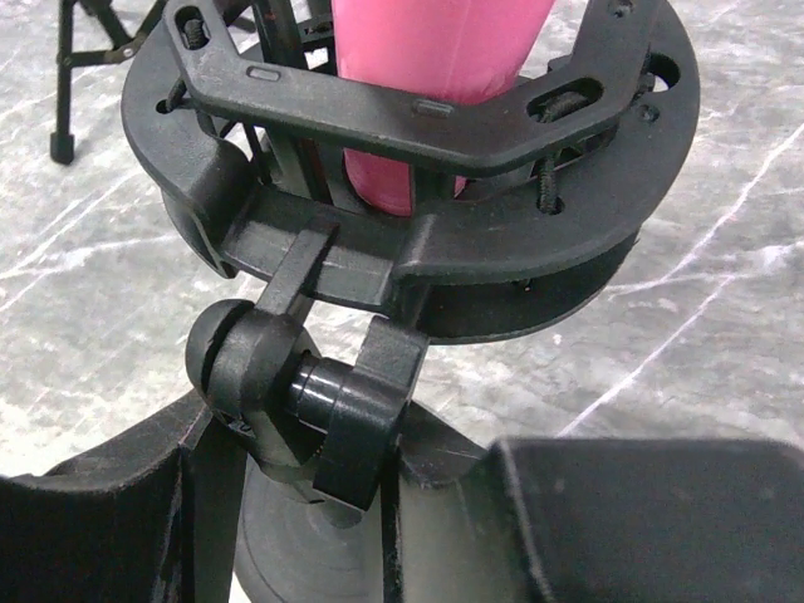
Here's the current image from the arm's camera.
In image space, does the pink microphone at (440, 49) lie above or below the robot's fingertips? above
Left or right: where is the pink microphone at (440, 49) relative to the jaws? right
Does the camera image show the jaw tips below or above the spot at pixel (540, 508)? above
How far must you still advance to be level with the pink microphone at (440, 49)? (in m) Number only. 0.006
